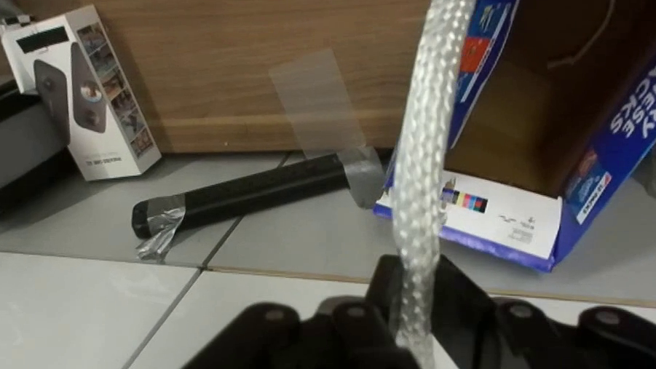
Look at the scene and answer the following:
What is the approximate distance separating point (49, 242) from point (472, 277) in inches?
26.79

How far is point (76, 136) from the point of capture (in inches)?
31.00

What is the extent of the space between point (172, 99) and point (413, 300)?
68.0cm

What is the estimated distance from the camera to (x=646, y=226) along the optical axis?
1.734 feet

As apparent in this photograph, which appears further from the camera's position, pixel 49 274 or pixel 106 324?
pixel 49 274

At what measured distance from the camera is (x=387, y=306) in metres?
0.146

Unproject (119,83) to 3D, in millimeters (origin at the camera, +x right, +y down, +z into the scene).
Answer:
(-297, -143, 764)

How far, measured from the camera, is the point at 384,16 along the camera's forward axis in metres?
0.628

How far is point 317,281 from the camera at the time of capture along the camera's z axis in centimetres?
53.6

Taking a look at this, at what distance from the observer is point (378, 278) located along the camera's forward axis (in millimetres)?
154

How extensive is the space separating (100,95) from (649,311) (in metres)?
0.685

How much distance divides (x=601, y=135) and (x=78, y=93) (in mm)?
650

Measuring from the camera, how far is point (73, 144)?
31.35 inches

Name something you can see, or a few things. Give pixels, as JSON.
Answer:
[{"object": "thick white braided rope", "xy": [424, 161]}]

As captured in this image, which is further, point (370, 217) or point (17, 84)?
point (17, 84)

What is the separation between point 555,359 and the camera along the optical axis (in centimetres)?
10.1

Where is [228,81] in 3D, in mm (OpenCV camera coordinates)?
(-136, -140, 733)

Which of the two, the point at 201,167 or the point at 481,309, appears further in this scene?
the point at 201,167
